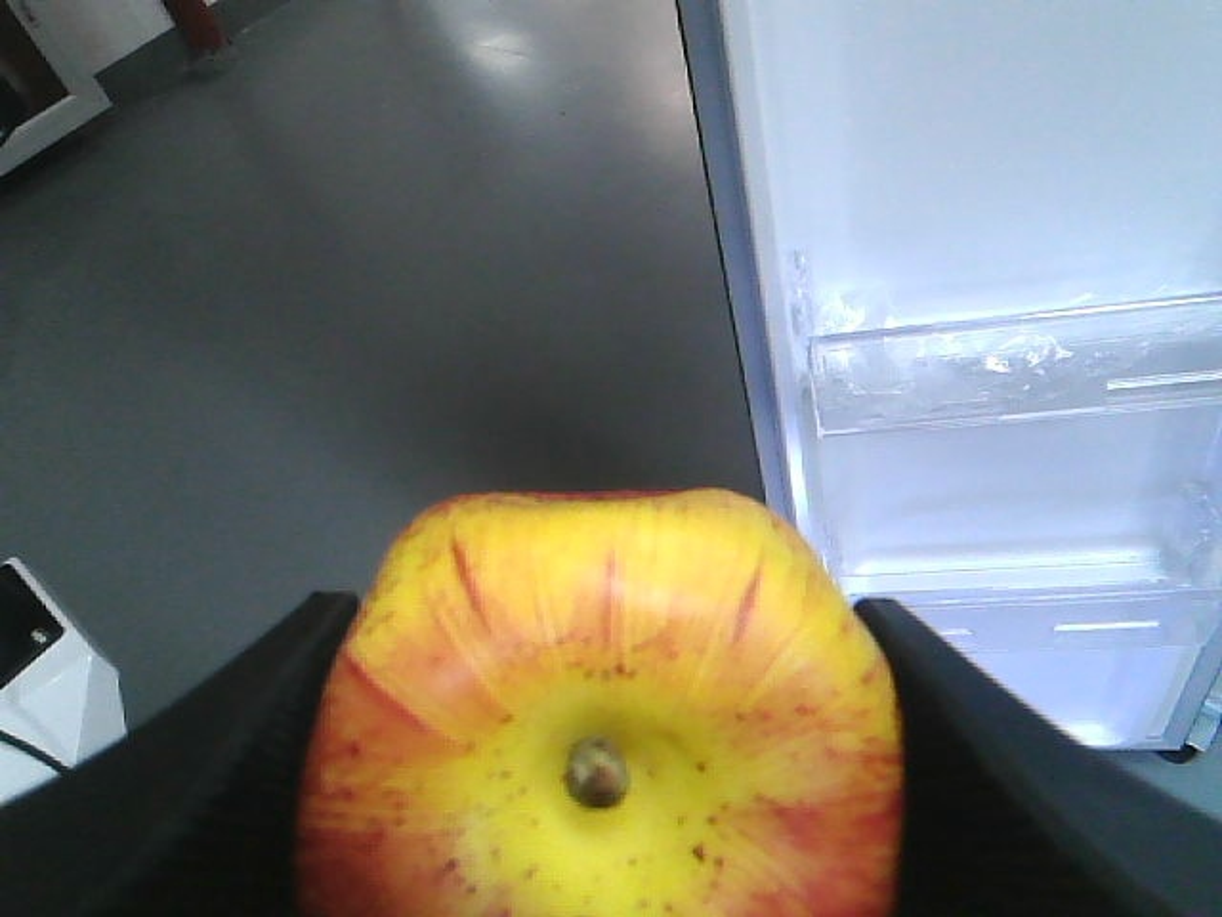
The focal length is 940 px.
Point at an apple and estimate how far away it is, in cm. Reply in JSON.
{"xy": [608, 705], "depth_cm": 9.3}
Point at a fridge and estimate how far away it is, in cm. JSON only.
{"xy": [969, 191], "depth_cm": 53.5}
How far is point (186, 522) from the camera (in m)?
1.708
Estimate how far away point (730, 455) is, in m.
1.518
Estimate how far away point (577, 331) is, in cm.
182.3
